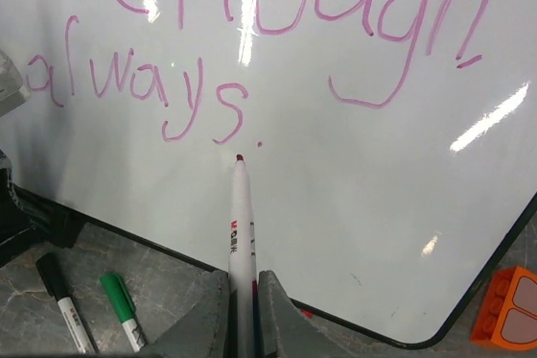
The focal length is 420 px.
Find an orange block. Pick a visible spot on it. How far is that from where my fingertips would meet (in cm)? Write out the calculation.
Where the fingertips would meet: at (247, 279), depth ≈ 14.9 cm
Orange block: at (517, 312), depth ≈ 30.4 cm
Forward = object depth - fingertip depth = 30.4 - 14.9 = 15.5 cm
Right of the fingertips ≈ 19.8 cm
Down from the fingertips ≈ 4.2 cm
Distance = √(forward² + right² + down²) = √(15.5² + 19.8² + 4.2²) = 25.5 cm
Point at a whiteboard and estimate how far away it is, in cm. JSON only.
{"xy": [401, 109], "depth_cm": 23.2}
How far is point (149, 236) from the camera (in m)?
0.320
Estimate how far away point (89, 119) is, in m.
0.288
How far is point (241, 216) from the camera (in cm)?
16.4
